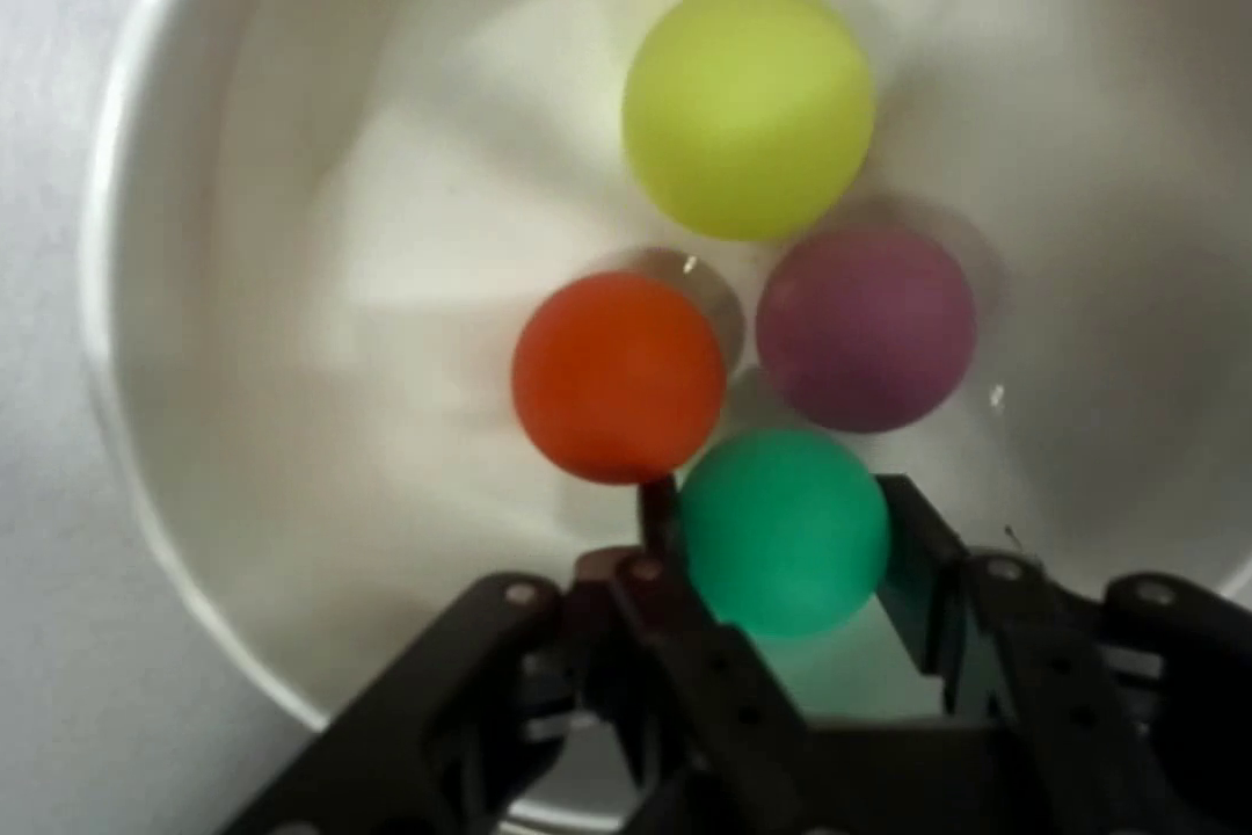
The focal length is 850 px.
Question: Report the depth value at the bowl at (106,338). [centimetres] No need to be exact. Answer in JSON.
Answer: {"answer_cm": 9}

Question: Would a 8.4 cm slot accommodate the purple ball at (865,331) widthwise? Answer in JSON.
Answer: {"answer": true}

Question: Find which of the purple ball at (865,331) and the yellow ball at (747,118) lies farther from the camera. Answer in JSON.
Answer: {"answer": "purple ball"}

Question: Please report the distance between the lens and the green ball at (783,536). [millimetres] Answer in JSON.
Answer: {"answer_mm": 138}

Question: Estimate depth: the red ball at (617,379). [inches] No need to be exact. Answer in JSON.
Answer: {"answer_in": 5}

